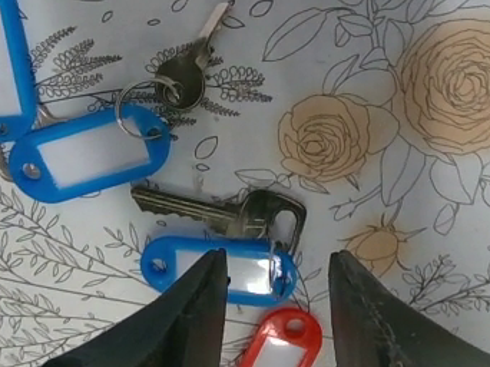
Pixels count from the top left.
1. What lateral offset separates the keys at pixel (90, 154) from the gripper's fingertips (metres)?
For the keys at pixel (90, 154): 0.054 metres left.
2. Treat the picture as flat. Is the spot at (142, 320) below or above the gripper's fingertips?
The spot at (142, 320) appears below the gripper's fingertips in the picture.
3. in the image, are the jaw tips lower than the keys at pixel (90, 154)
Yes.
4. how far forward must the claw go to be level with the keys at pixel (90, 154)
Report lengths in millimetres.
30 millimetres or so.
